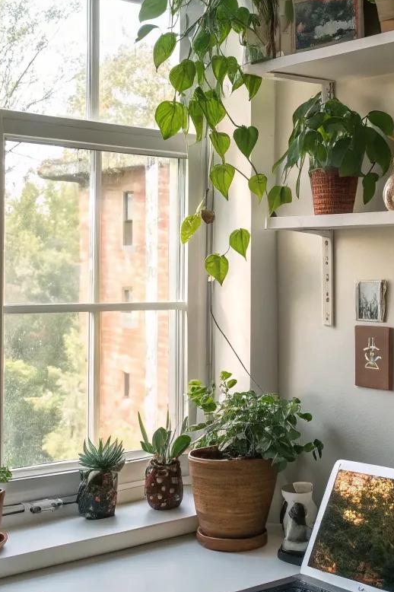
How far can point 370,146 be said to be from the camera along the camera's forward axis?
2014 mm

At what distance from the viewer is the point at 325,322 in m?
2.27

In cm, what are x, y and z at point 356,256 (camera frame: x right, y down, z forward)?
(39, -9, 219)

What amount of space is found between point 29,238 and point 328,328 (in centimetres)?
76

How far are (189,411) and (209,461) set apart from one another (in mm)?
399

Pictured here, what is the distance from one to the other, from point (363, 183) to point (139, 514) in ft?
3.11

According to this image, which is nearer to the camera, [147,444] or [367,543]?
[367,543]

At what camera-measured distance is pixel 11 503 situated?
2.13m

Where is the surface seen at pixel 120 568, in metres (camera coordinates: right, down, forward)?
(-0.16, 0.57, 1.97)

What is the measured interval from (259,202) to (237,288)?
0.23 m

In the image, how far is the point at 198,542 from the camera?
84.5 inches

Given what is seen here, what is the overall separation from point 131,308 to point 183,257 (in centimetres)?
22

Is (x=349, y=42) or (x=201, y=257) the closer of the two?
(x=349, y=42)

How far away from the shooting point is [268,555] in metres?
2.06

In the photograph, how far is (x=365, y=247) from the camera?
2.16 meters

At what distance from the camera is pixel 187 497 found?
2.38m

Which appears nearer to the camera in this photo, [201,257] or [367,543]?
[367,543]

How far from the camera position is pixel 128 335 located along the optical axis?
2.36 m

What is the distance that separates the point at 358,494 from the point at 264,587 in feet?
0.89

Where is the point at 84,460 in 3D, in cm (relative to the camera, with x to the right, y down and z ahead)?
(-26, 38, 217)

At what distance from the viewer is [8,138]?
2120 mm
